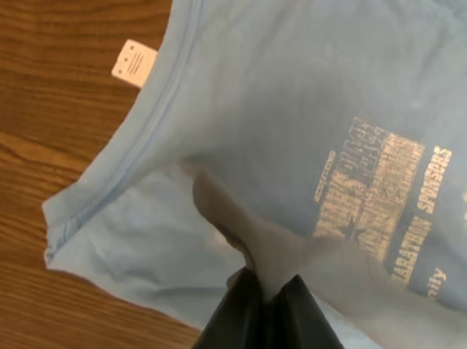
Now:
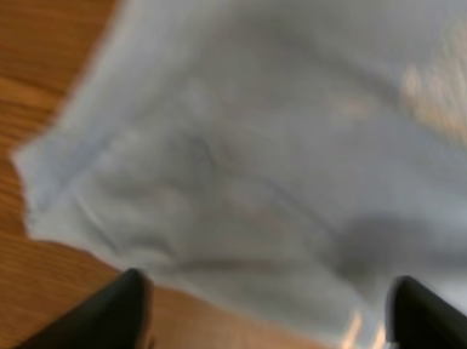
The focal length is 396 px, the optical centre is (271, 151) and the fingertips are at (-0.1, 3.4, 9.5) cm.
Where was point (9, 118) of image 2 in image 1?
[38, 174]
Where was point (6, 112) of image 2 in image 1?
[37, 169]
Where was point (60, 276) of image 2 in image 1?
[60, 303]
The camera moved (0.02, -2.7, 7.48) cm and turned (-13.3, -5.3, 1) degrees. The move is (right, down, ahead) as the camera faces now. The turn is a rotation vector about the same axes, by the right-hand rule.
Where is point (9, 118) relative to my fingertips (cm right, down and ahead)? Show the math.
Match in image 1: (38, 174)
Lens distortion: small
With the camera's turn undone = (38, 174) rotated by (13.3, 5.3, -1) degrees = (82, 86)
Parallax in x = 82 - 9 = 73 px
Pixels from centre = 82 - 271 = -189 px
Depth = (focal length * move right - pixels from centre * move ahead) / parallax = (396 * 0.02 - (-189) * 7.48) / 73 = (7.92 - (-1413.72)) / 73 = 1421.64 / 73 = 19.5 cm
Right of the camera ≈ -13.1 cm
Down from the camera ≈ -1.7 cm
From the fingertips = (right, down, depth) - fingertips = (-13.1, -1.7, 19.5) - (-0.1, 3.4, 9.5) = (-13.0, -5.1, 10.0) cm
Would closing now pinch that exact spot? no
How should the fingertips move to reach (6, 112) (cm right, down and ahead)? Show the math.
Match in image 1: (37, 169)
Lens distortion: small
With the camera's turn undone = (37, 169) rotated by (13.3, 5.3, -1) degrees = (81, 81)
Parallax in x = 81 - 6 = 75 px
Pixels from centre = 81 - 271 = -190 px
Depth = (focal length * move right - pixels from centre * move ahead) / parallax = (396 * 0.02 - (-190) * 7.48) / 75 = (7.92 - (-1421.2)) / 75 = 1429.12 / 75 = 19.1 cm
Right of the camera ≈ -13.0 cm
Down from the camera ≈ -1.9 cm
From the fingertips = (right, down, depth) - fingertips = (-13.0, -1.9, 19.1) - (-0.1, 3.4, 9.5) = (-12.9, -5.3, 9.6) cm
Would closing now pinch that exact spot? no
